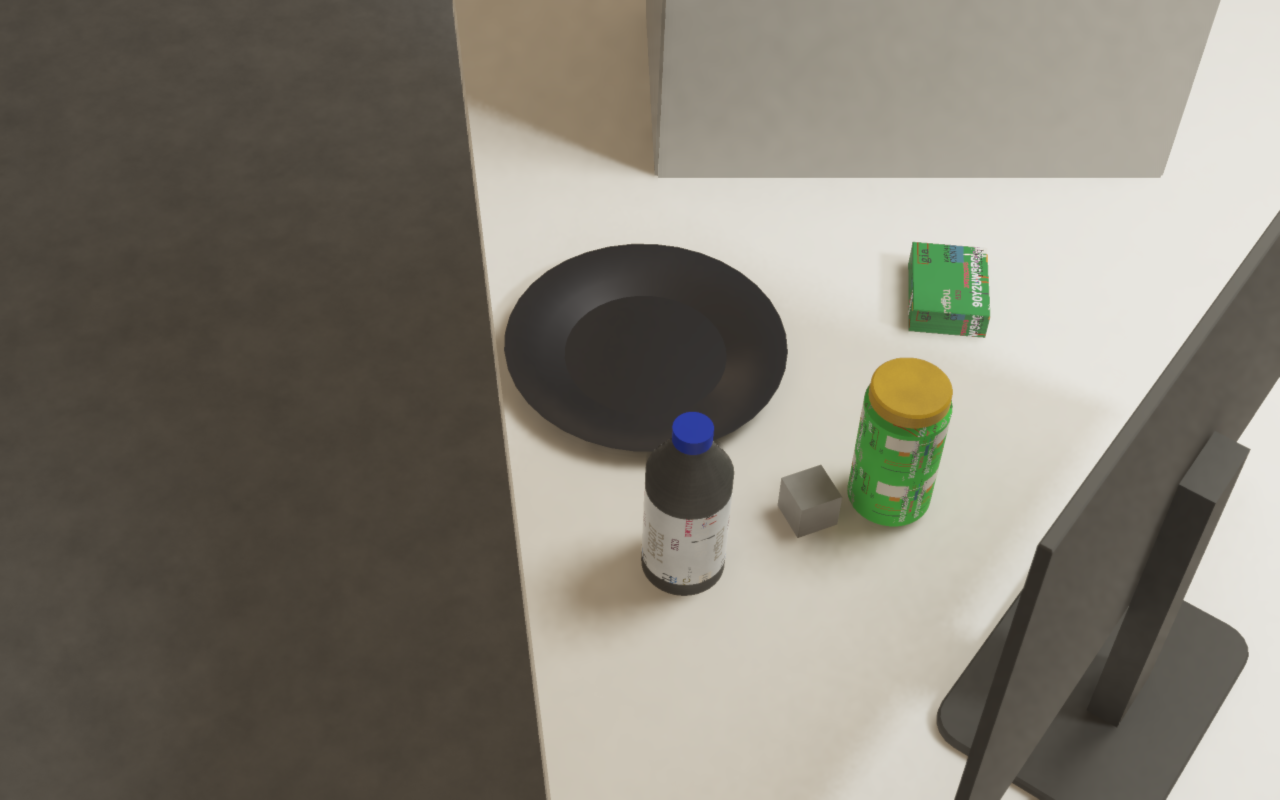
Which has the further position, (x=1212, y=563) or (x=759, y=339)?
(x=759, y=339)

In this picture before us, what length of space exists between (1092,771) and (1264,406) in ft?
1.379

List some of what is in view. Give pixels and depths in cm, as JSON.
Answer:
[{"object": "jar", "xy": [900, 441], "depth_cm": 136.3}, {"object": "box", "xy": [948, 289], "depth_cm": 158.8}]

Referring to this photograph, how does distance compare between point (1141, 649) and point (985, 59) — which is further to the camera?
point (985, 59)

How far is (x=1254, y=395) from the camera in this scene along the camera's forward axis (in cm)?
128.3

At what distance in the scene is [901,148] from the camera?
1.698 metres

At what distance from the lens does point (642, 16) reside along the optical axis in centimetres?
188.2

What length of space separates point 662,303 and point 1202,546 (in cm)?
57.3

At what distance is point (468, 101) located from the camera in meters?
1.784

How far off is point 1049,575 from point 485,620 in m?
1.419

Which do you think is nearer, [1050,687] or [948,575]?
[1050,687]

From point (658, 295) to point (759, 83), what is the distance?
0.713 feet

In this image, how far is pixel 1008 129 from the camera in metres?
1.684

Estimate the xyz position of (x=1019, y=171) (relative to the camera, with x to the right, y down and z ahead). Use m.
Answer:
(0.366, -0.220, 1.725)

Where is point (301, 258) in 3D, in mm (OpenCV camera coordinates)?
(-493, -206, 2608)

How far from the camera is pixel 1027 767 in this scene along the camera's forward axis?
51.03 inches

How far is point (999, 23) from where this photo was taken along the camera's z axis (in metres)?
1.591

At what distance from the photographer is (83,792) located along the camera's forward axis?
203.5cm
